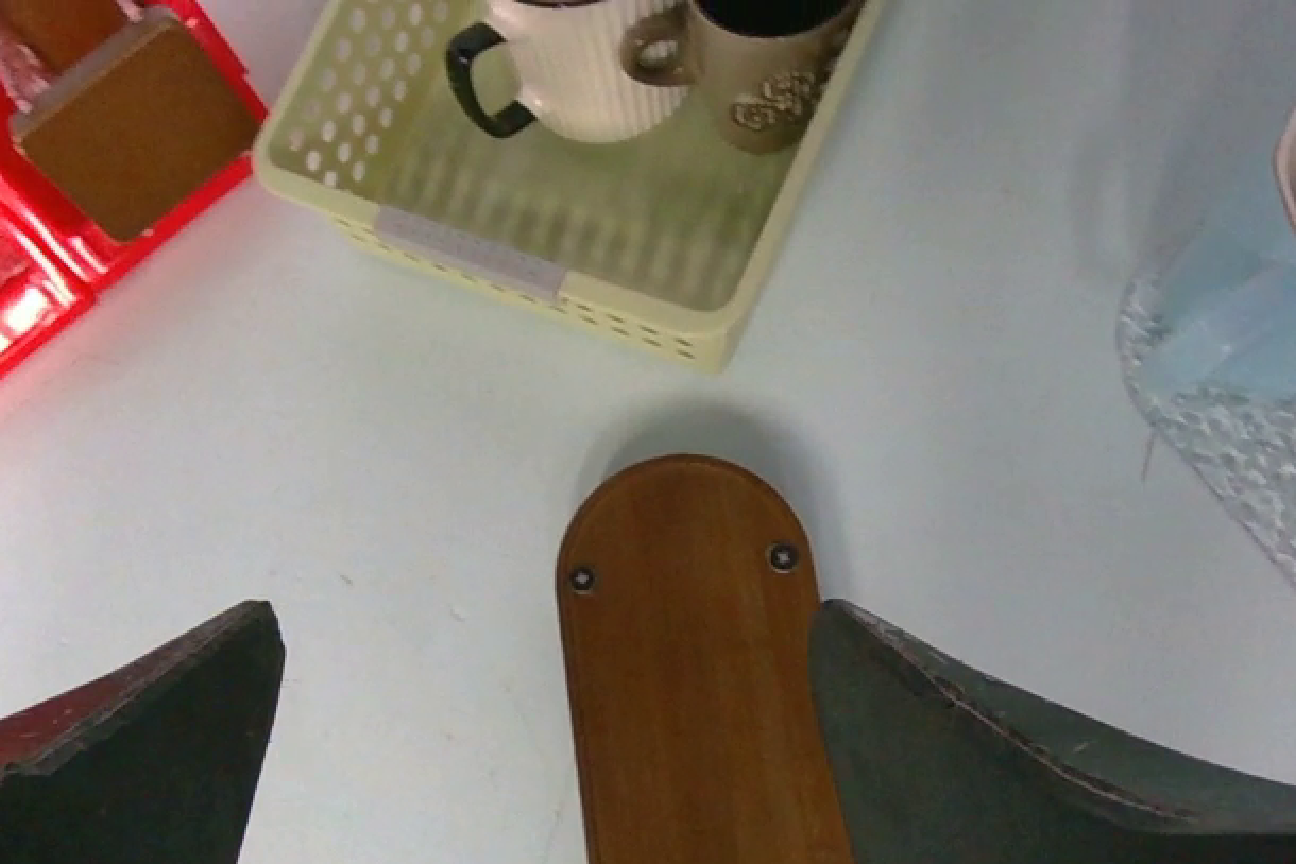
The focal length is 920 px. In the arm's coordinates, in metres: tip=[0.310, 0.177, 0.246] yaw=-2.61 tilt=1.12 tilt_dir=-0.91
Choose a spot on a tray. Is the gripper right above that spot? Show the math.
Tray: pixel (708, 744)
Where the gripper would land: (676, 676)
Gap right in the picture ≈ 0.011 m
Gap up in the picture ≈ -0.025 m
Picture right, in the arm's axes = (cos(yaw), sin(yaw)) = (cos(-2.61), sin(-2.61)) = (-0.862, -0.507)
Picture up, in the arm's axes = (-sin(yaw), cos(yaw)) = (0.507, -0.862)
Move = gap right × picture right + gap up × picture up = 0.011 × (-0.862, -0.507) + (-0.025) × (0.507, -0.862) = (-0.022, 0.016) m
Goal = tip + move = (0.310, 0.177) + (-0.022, 0.016) = (0.288, 0.193) m
Distance to move = √((-0.022)² + 0.016²) = 0.027 m
Lined up (within 0.02 m)? 0.027 ≥ 0.02, so no
